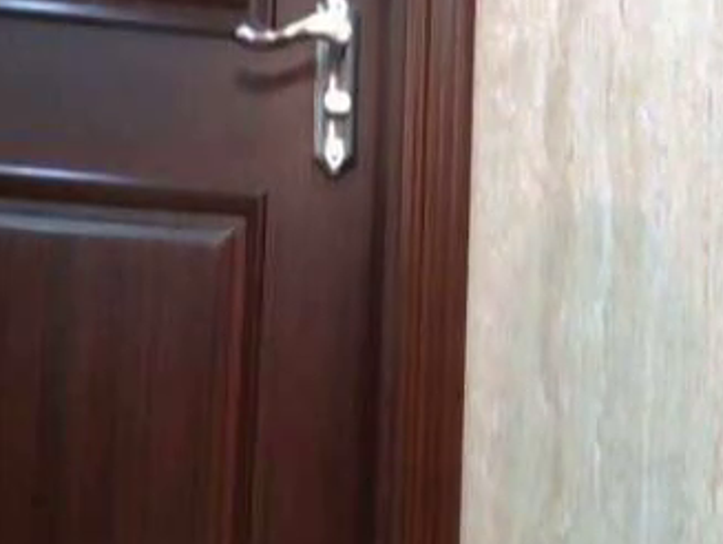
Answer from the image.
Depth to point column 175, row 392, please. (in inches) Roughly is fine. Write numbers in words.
twenty-eight inches
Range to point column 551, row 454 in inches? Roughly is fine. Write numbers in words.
twenty-six inches
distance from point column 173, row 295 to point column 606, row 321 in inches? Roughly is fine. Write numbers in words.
seventeen inches
